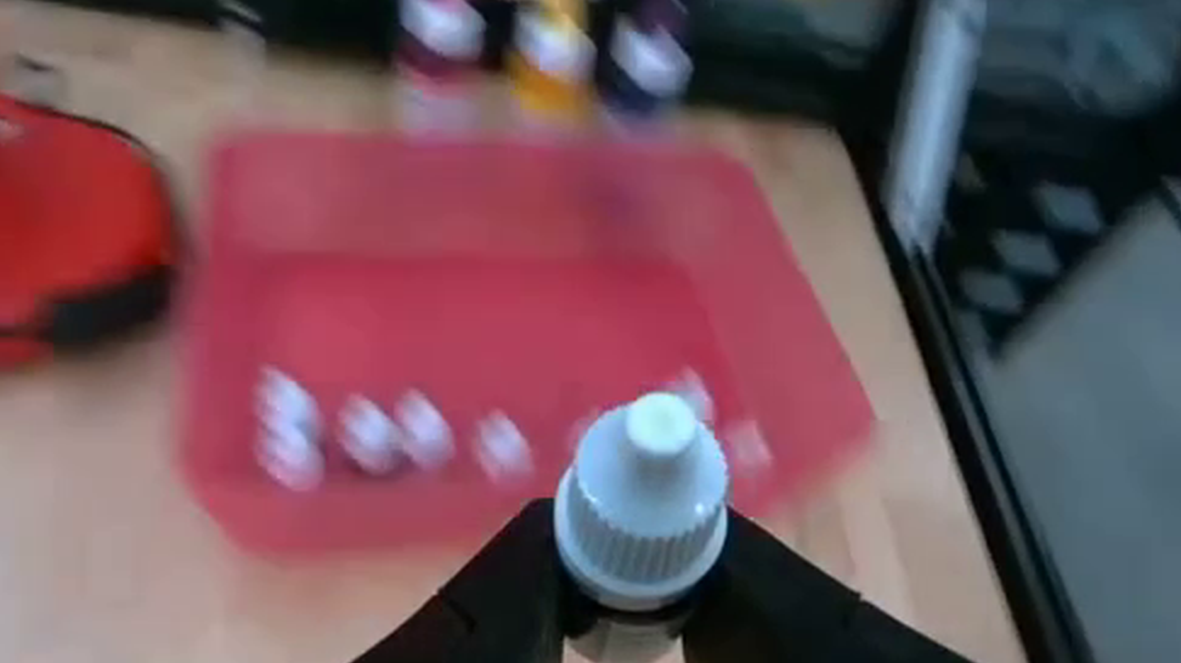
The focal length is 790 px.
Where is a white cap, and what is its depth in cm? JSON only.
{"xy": [647, 479], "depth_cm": 7.4}
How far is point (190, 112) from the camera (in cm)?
44.9
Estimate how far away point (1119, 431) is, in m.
1.580
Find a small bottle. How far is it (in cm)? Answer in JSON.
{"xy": [441, 23], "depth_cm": 37.5}
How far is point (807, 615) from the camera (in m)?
0.070
